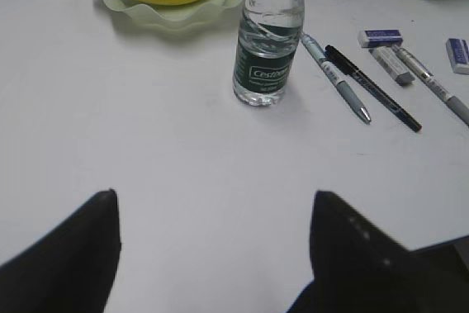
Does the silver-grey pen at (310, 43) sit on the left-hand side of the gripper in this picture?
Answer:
no
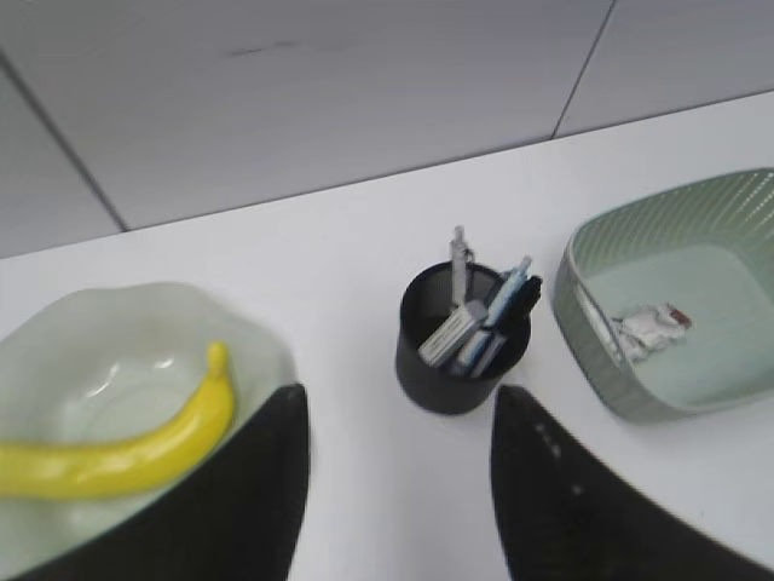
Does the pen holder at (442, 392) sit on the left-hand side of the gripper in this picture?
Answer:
no
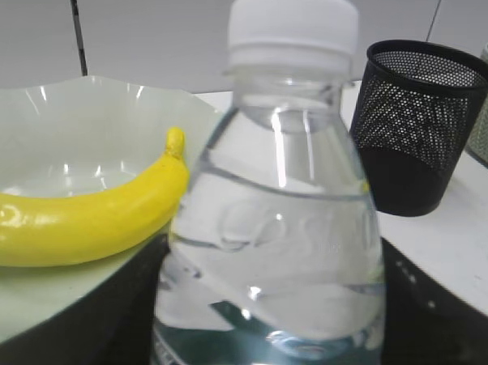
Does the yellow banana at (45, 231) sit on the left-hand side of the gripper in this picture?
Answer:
yes
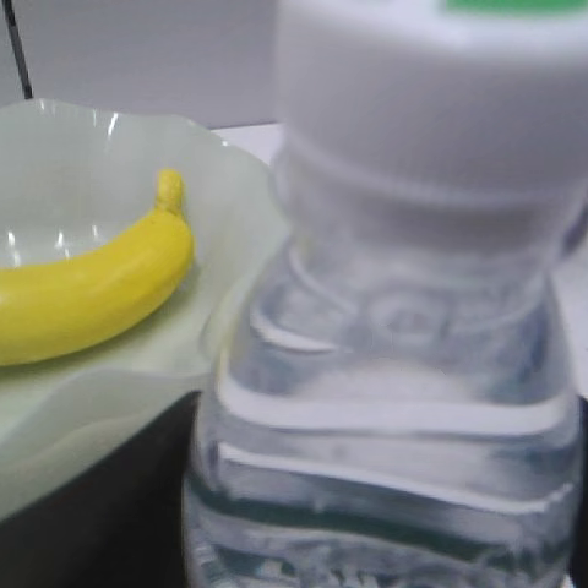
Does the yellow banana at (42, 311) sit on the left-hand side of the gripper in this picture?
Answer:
yes
